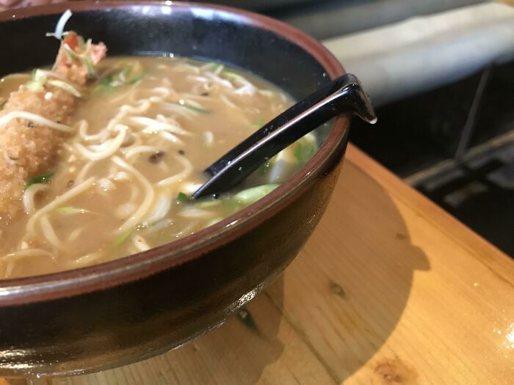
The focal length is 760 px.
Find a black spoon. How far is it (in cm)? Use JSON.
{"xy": [286, 132], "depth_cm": 35.3}
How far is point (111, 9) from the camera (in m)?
0.501
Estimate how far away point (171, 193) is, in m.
0.399
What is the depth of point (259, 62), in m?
0.489
